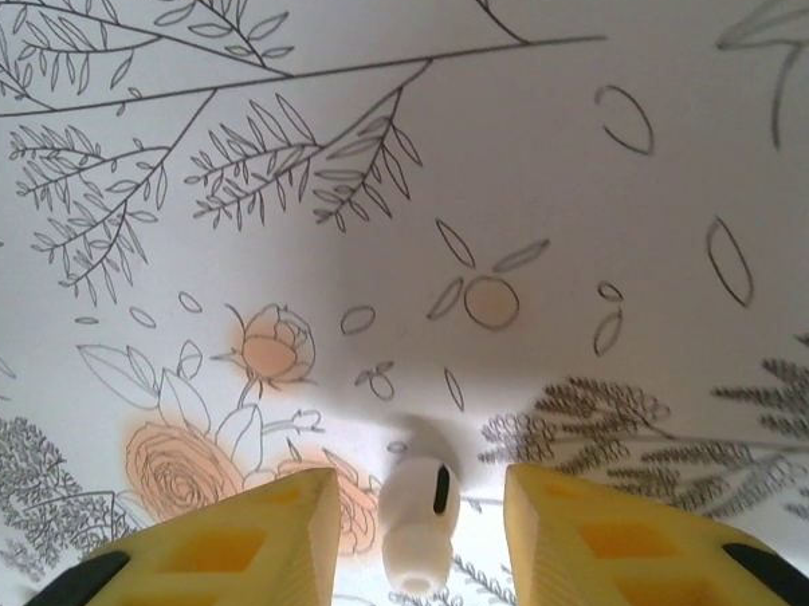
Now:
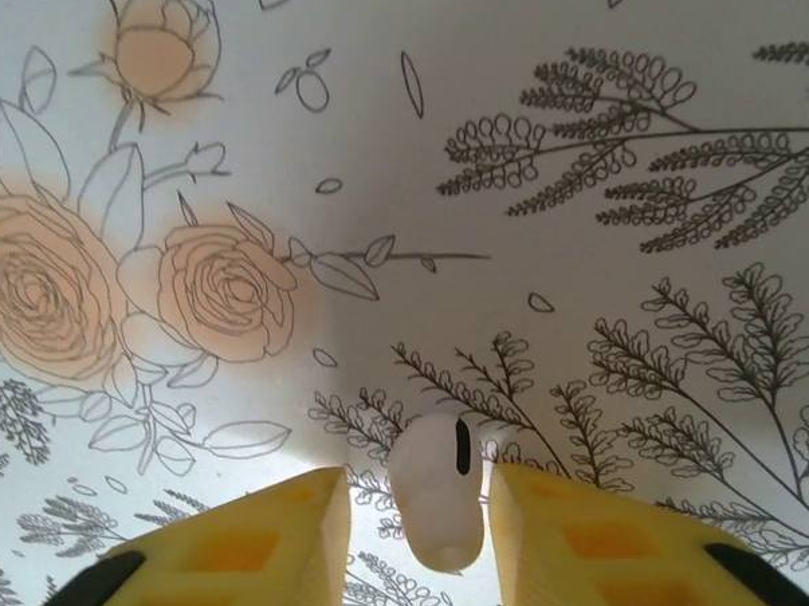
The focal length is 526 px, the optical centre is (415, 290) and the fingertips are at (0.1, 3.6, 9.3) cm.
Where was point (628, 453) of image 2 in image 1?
out of view
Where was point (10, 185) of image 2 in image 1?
[168, 420]
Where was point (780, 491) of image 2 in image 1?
out of view
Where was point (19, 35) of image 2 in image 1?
[178, 332]
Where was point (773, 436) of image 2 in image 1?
out of view
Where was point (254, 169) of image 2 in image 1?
[341, 430]
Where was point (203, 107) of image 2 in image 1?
[303, 388]
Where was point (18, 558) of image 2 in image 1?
out of view
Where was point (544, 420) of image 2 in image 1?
out of view
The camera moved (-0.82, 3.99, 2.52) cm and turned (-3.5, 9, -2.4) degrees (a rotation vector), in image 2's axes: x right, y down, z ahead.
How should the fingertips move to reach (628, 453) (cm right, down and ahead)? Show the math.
Same point in image 1: out of view, so can't triangulate
Estimated depth ≈ 8.4 cm
Right of the camera = (x - centre x) * depth / focal length = (628 - 415) * 8.4 / 526 = 3.4 cm
Down from the camera = (y - centre y) * depth / focal length = (453 - 290) * 8.4 / 526 = 2.6 cm
From the fingertips = (right, down, depth) - fingertips = (3.4, 2.6, 8.4) - (0.1, 3.6, 9.3) = (3.3, -1.0, -0.9) cm
Between the fingers? maybe
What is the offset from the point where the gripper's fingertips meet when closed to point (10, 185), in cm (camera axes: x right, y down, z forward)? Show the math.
Same point in image 1: (168, 420)
Lens distortion: small
Corrected for the turn = (168, 420) rotated by (3.5, -9, 2.4) degrees = (57, 384)
Disparity in y = 384 - 185 = 199 px
Pixels from centre = 384 - 290 = 94 px
Depth = (focal length * move down - pixels from centre * move ahead) / disparity = (526 * 3.99 - 94 * 2.52) / 199 = (2098.74 - 236.88) / 199 = 1861.86 / 199 = 9.4 cm
Right of the camera = (x - centre x) * depth / focal length = (10 - 415) * 9.4 / 526 = -7.2 cm
Down from the camera = (y - centre y) * depth / focal length = (185 - 290) * 9.4 / 526 = -1.9 cm
From the fingertips = (right, down, depth) - fingertips = (-7.2, -1.9, 9.4) - (0.1, 3.6, 9.3) = (-7.3, -5.5, 0.1) cm
Between the fingers? no
